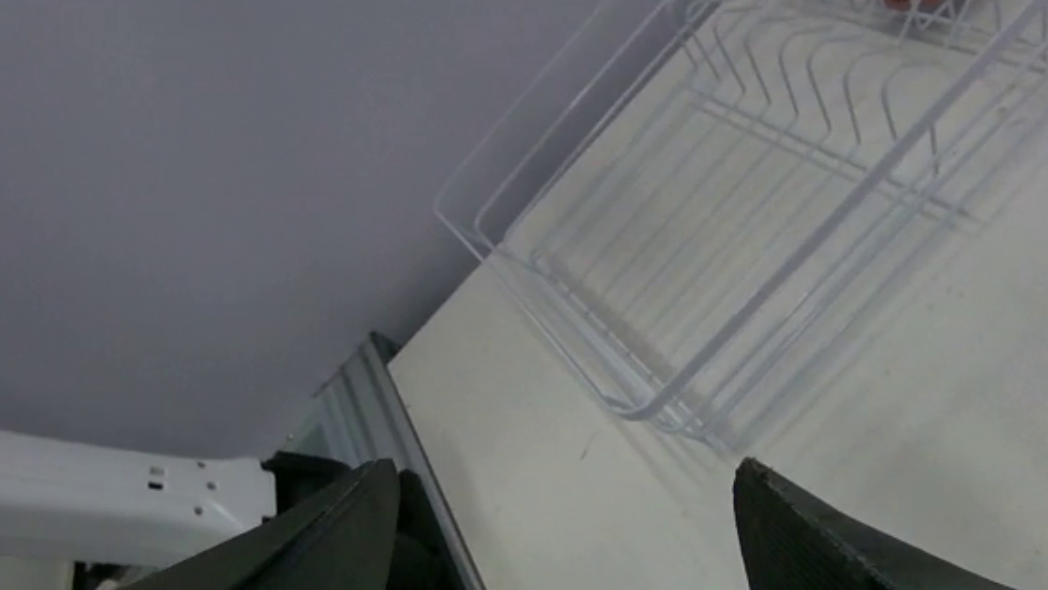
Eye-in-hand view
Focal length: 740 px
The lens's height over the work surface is 15.2 in.
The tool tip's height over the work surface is 11.0 in.
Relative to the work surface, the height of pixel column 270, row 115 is 8.4 in.
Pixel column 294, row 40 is 9.3 in above the work surface.
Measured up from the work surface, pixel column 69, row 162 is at 11.9 in.
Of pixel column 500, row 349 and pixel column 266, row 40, pixel column 266, row 40 is higher.
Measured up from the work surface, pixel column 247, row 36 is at 10.4 in.
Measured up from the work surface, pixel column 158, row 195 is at 9.5 in.
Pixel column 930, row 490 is 0.0 in above the work surface.
